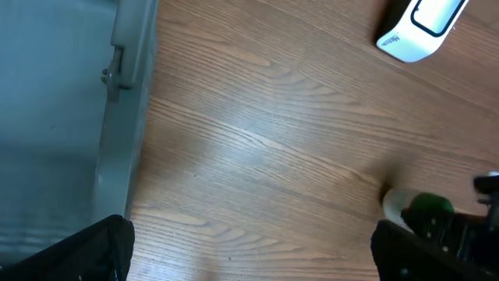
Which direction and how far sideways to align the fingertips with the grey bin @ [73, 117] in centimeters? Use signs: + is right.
-25.3
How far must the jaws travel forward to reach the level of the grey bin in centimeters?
26.6
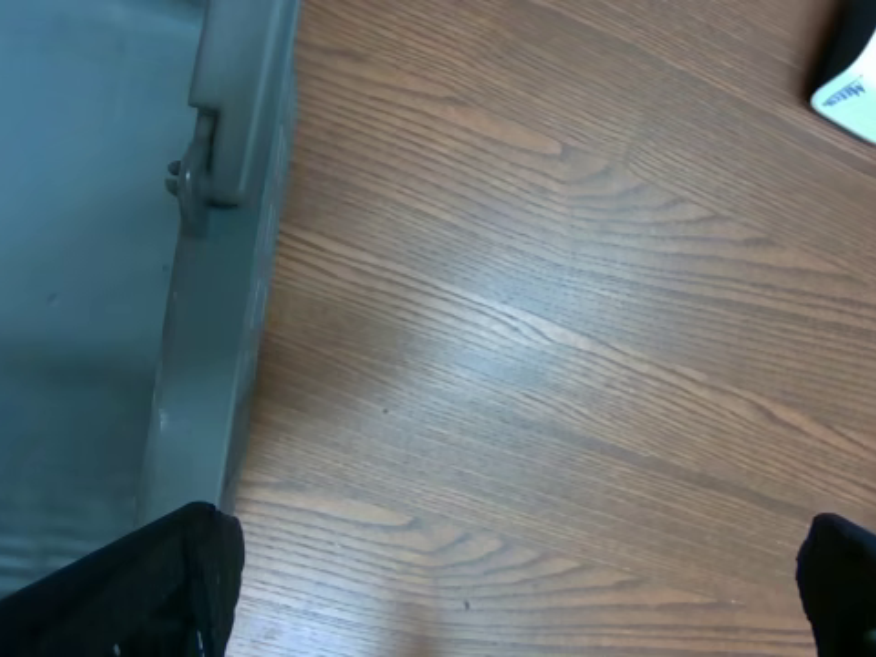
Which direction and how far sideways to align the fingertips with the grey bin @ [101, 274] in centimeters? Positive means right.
-25.3
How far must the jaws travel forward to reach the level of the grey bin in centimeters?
26.6
